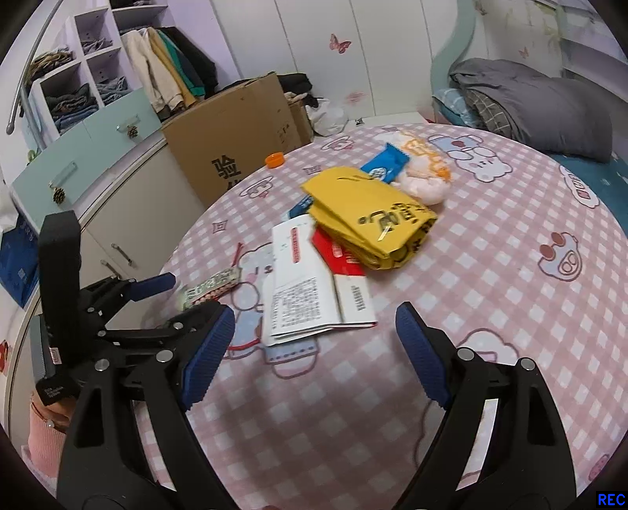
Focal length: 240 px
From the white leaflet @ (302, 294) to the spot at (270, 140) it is 759 millimeters.
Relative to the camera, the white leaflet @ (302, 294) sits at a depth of 155 millimeters.
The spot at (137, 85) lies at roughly 696 millimeters from the camera.
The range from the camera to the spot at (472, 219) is 182 millimeters.
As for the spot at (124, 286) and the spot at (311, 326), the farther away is the spot at (124, 286).
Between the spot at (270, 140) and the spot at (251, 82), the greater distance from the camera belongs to the spot at (270, 140).
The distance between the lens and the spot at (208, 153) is 829 millimeters.
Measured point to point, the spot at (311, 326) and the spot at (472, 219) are 164 millimeters apart.
